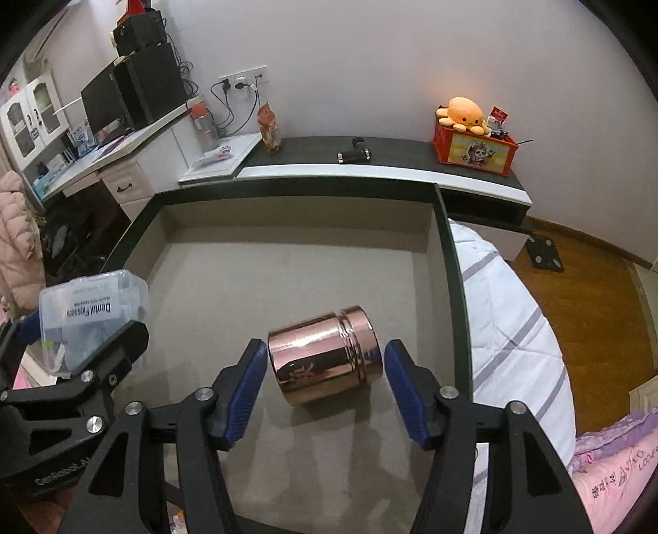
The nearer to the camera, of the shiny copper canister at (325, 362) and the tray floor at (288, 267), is the shiny copper canister.
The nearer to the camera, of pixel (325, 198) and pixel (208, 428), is pixel (208, 428).
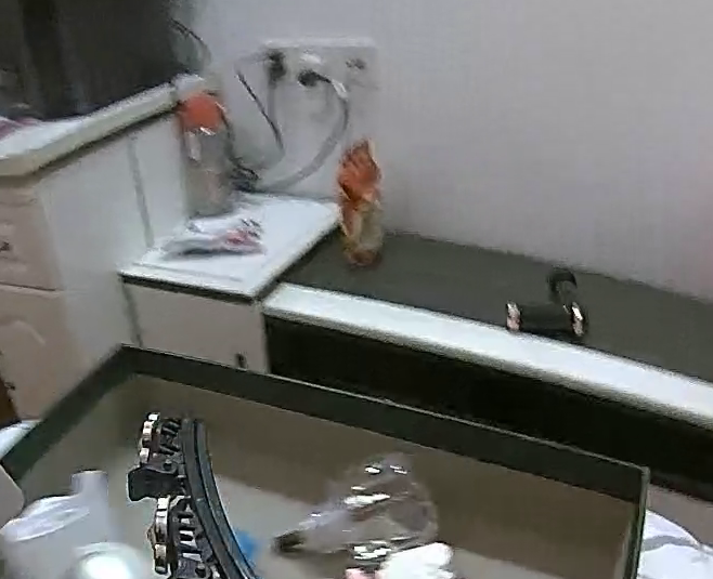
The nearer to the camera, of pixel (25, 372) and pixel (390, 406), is pixel (390, 406).
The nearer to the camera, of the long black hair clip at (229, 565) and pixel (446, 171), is the long black hair clip at (229, 565).
